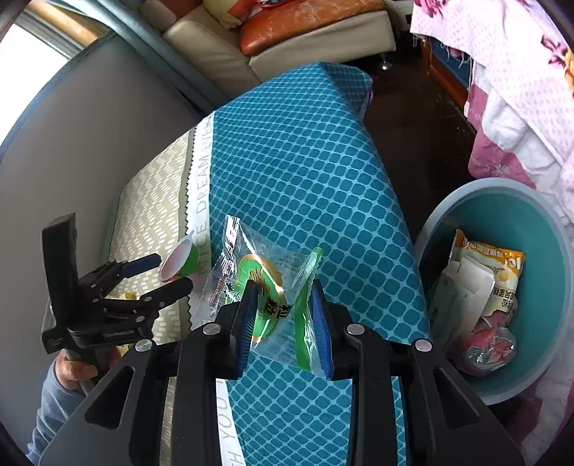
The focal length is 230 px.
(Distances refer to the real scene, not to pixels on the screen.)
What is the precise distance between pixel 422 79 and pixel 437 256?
38.91 inches

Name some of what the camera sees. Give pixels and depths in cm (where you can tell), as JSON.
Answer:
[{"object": "sofa", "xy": [287, 41], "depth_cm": 66.2}, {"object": "bin", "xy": [556, 251]}, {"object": "cup", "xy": [178, 261], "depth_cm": 23.6}, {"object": "green round label", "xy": [262, 291], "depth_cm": 13.0}]

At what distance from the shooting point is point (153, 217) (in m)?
0.33

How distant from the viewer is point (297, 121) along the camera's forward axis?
0.794 feet

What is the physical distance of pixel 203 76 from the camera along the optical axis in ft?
2.49

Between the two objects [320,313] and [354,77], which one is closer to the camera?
[320,313]

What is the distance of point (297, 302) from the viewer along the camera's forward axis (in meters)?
0.12

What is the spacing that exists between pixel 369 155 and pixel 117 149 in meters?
0.76

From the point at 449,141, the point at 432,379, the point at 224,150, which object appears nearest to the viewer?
the point at 432,379

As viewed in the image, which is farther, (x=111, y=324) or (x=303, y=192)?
(x=303, y=192)

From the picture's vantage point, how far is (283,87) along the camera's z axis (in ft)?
0.92

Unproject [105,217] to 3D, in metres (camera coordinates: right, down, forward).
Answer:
(-0.519, -0.043, 0.495)

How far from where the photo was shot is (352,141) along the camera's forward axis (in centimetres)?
19.7

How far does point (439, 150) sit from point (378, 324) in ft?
2.60

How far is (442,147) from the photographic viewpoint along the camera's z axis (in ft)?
2.11

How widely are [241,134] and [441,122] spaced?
82.4 cm

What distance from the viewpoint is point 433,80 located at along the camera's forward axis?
1.795 ft

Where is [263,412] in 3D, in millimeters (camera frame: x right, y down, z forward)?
(-20, 160, 155)
